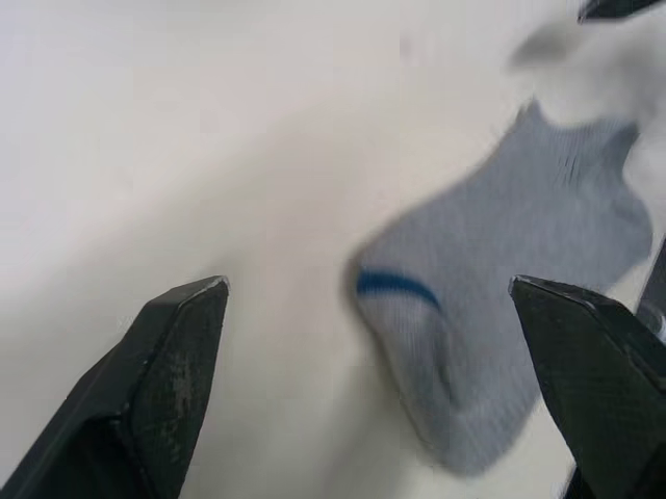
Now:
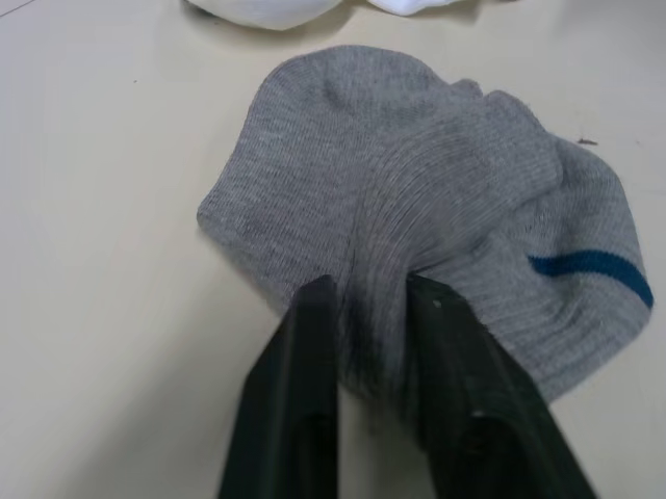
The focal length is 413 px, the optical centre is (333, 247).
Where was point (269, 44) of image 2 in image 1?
out of view
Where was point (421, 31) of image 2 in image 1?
out of view
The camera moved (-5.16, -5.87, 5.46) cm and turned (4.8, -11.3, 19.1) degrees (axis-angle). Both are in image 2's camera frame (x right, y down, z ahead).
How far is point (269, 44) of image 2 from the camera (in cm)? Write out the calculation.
Same point in image 1: out of view, so can't triangulate
Estimated depth ~ 16.5 cm
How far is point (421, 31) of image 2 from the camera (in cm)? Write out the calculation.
Same point in image 1: out of view, so can't triangulate
Estimated depth ~ 17.8 cm
